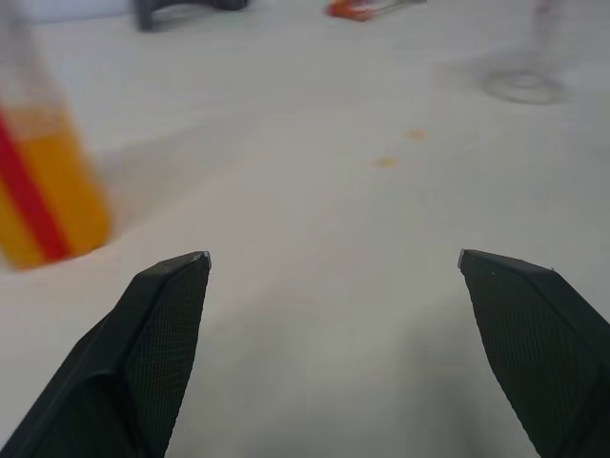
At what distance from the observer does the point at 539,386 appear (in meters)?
0.07

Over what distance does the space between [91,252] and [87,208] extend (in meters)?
0.02

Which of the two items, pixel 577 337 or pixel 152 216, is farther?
pixel 152 216

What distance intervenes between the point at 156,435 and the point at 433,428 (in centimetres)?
7.4

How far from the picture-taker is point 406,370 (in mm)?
117

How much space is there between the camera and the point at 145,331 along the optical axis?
6.4 cm

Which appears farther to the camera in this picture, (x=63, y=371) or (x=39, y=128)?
(x=39, y=128)

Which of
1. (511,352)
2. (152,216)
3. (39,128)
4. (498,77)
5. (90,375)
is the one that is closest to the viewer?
(90,375)

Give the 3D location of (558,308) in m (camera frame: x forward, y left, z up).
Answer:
(0.067, -0.045, -0.014)

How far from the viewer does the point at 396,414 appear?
0.360ft

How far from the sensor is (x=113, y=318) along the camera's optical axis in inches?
2.56

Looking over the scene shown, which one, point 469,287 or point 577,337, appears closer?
point 577,337

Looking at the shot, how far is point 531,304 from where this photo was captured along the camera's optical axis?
73 millimetres

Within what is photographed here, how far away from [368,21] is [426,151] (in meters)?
0.37

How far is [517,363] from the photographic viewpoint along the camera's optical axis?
0.08 metres

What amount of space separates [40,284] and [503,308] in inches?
6.82

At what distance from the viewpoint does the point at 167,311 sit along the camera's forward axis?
0.07 m

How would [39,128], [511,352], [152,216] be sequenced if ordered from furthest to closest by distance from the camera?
[152,216] > [39,128] > [511,352]

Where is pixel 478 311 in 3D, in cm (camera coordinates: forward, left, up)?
(9.4, -4.3, -2.1)

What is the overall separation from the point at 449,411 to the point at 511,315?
4.1cm

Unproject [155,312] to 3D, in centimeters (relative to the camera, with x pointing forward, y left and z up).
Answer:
(6.7, 2.7, -1.5)

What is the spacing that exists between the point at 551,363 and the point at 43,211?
0.17 meters

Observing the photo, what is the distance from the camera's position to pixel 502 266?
8.4 centimetres
